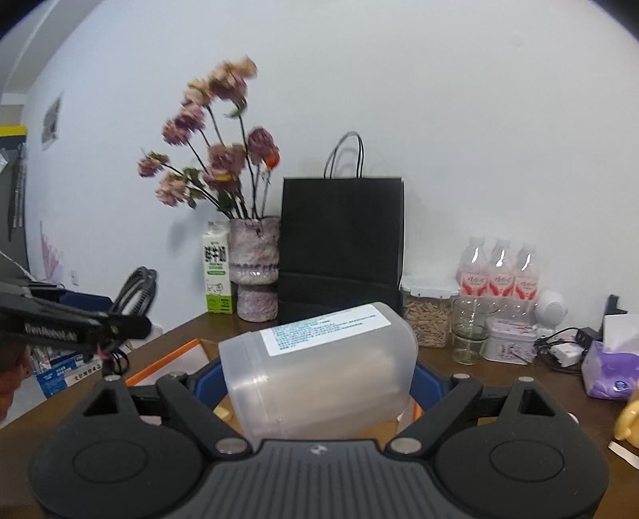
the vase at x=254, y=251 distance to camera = 63.7 cm
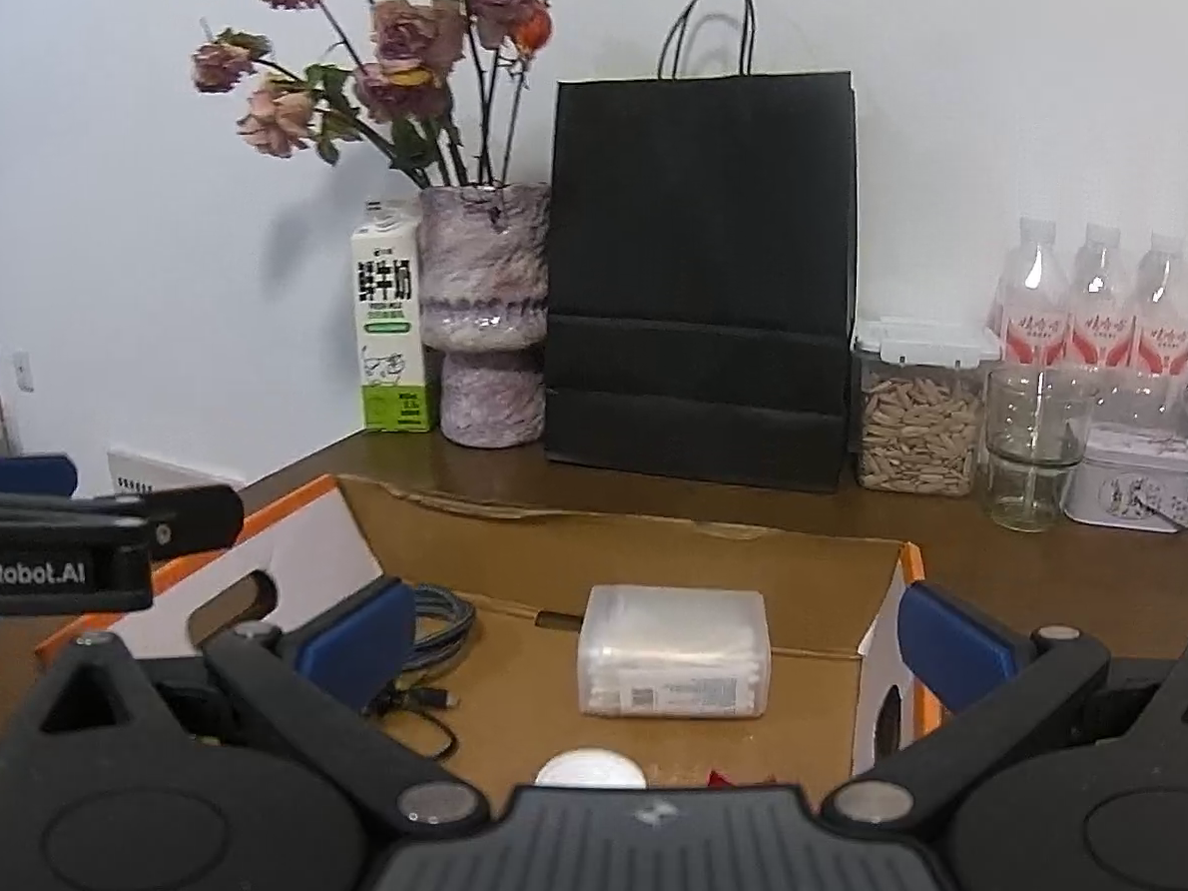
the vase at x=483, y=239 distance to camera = 62.2 cm
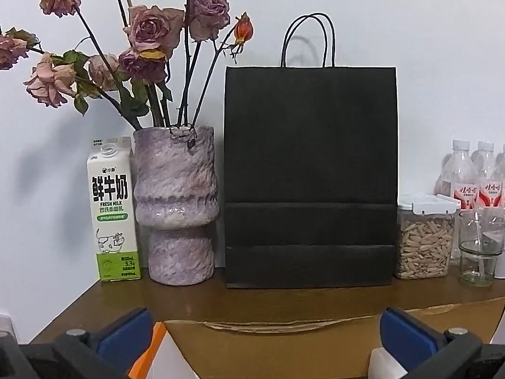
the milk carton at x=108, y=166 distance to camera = 52.2 cm
